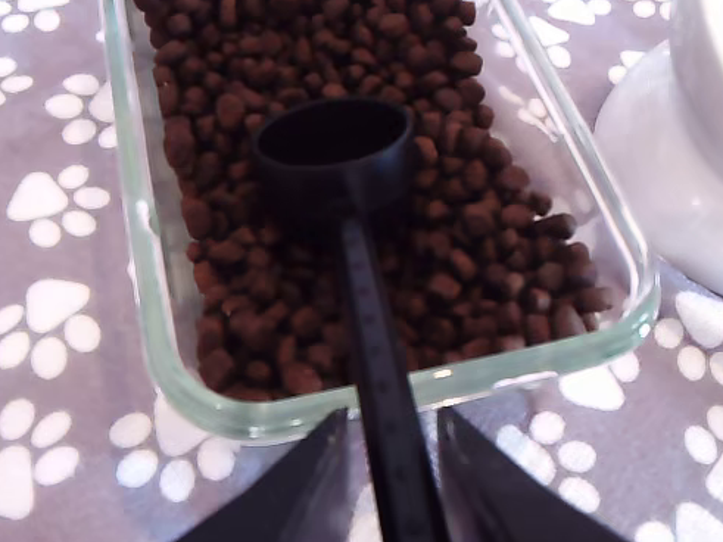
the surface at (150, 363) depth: 0.14 m.
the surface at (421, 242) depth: 0.19 m.
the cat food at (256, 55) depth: 0.21 m.
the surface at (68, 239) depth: 0.22 m.
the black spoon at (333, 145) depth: 0.19 m.
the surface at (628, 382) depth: 0.21 m.
